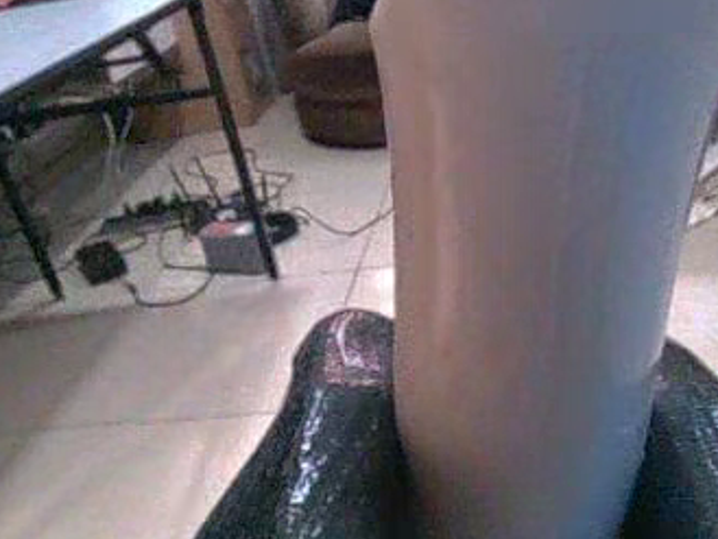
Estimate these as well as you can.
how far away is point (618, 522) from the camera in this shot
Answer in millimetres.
69 millimetres

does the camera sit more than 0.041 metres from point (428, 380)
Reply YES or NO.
YES

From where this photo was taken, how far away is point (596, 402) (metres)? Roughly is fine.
0.06 metres

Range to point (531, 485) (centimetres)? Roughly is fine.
6 centimetres

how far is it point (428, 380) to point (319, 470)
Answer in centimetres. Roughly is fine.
1 centimetre

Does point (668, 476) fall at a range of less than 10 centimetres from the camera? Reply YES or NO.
YES

